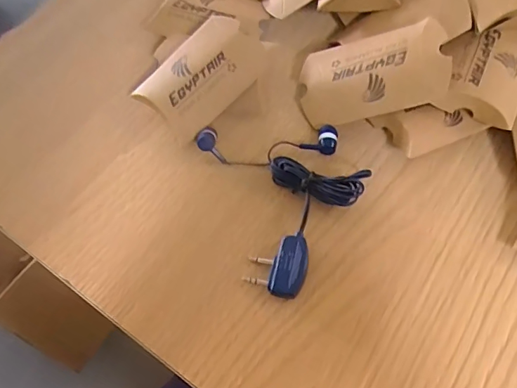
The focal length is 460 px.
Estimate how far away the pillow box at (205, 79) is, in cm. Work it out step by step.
Opposite edges: (168, 124), (256, 37)
Real size ≈ 8.4 cm
Apparent size = √((256 − 168)² + (124 − 37)²) = 124 px
Depth = focal length × real size / apparent size = 460 × 8.4 / 124 = 31.2 cm
